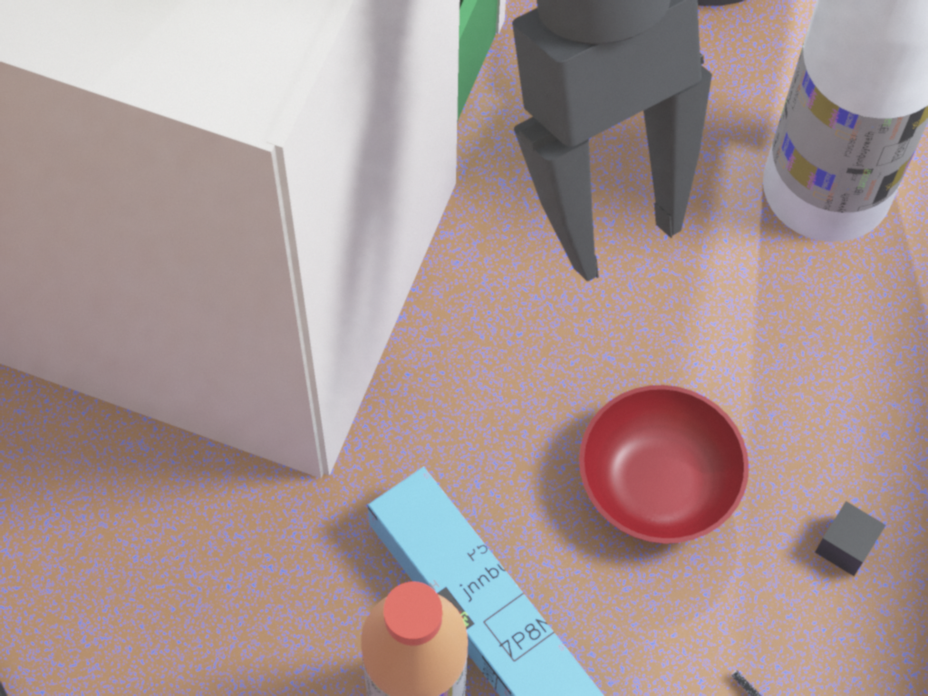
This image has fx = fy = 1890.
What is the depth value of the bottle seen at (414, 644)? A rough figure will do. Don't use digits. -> nine hundred sixty-eight millimetres
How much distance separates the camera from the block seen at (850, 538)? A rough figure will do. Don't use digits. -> one thousand one hundred forty-five millimetres
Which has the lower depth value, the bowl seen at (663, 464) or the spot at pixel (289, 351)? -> the spot at pixel (289, 351)
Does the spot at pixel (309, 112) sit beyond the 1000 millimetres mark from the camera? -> nope
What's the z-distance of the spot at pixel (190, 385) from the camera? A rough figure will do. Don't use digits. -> one thousand one hundred twenty-four millimetres
